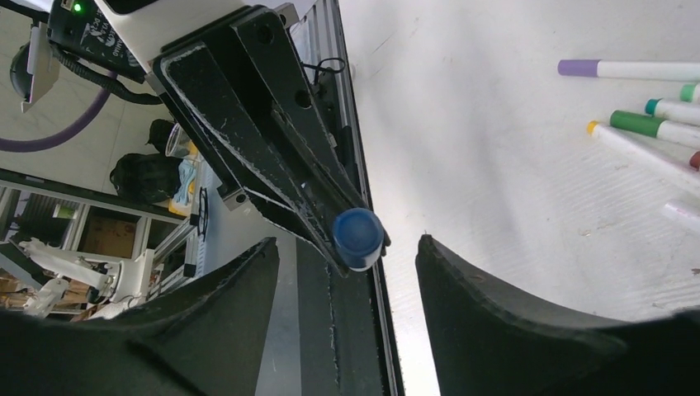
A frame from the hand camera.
Reading the photo right to left like a line of Arabic text, do you come to the purple marker seen at (584, 68) before or after the photo's centre?
a: before
b: after
a
In a frame centered on the blue-capped marker seen at (358, 230) with image x pointing right, is the x coordinate of the purple marker seen at (584, 68) positive or negative?
a: negative
b: positive
b
Is the claim 'the blue-capped marker seen at (358, 230) is nearer the camera than the purple marker seen at (584, 68)' false?
a: yes
b: no
b
